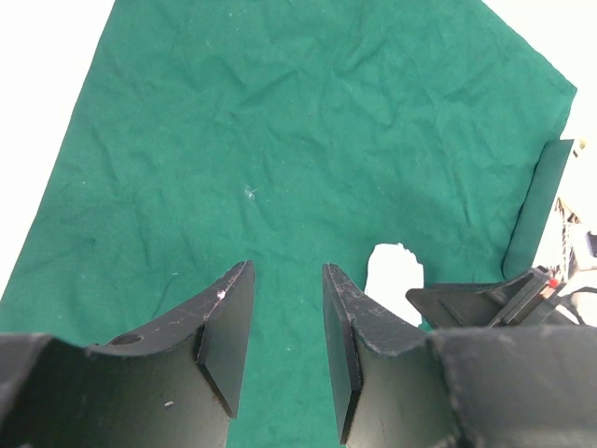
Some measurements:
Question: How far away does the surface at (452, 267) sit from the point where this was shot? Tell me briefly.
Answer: Its depth is about 0.470 metres.

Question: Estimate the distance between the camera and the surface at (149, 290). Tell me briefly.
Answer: Somewhere near 0.318 metres.

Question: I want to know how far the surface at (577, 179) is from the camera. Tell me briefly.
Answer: The camera is 0.510 metres from the surface at (577, 179).

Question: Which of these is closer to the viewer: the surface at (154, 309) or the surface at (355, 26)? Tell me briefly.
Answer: The surface at (154, 309) is in front.

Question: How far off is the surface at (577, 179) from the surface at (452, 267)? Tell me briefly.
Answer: Straight line: 0.232 metres.

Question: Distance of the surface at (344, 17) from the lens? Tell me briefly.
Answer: Around 0.375 metres.

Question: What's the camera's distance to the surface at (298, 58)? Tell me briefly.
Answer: About 0.357 metres.

